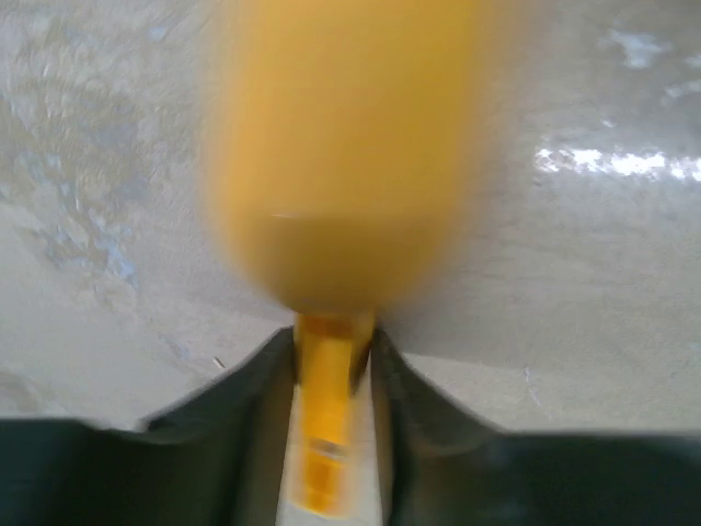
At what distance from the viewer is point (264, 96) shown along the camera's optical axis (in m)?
0.111

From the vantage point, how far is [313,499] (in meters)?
0.161

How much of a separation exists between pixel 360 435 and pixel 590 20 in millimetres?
164

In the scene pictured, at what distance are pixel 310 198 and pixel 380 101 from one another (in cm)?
3.3

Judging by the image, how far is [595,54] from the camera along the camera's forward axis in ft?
0.289

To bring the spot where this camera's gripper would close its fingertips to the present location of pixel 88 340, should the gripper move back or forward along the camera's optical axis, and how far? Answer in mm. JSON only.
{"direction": "forward", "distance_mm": 51}

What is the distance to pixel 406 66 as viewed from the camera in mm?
97

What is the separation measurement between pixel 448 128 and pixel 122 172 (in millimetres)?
105

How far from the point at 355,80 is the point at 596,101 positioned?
0.054 m

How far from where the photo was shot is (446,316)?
13.6 cm

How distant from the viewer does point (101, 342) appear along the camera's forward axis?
0.197 m

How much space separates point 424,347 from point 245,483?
0.285 feet

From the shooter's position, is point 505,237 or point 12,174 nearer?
point 505,237

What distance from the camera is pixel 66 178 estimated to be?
14.7cm

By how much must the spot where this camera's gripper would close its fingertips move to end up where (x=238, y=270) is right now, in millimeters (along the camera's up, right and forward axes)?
(23, -33, 0)

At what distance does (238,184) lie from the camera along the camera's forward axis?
0.421 feet

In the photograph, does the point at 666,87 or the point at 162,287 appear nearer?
the point at 666,87

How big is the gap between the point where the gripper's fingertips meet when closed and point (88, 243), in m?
0.102

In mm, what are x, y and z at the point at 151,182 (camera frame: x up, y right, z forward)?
(27, -67, 138)

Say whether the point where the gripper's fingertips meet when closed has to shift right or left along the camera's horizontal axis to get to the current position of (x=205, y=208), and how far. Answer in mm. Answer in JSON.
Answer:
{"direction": "left", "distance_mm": 41}

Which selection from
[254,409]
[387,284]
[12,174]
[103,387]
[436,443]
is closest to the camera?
[436,443]

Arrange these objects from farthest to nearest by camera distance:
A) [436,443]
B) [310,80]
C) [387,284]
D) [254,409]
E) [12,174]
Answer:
[12,174] > [387,284] > [310,80] > [254,409] > [436,443]

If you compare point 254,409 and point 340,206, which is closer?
point 254,409

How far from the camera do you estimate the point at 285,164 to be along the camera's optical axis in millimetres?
117

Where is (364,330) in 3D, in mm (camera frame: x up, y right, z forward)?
(-21, 2, 140)

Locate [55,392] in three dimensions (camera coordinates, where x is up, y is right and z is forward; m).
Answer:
(-0.071, -0.169, 0.237)

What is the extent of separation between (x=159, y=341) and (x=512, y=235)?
0.151 meters
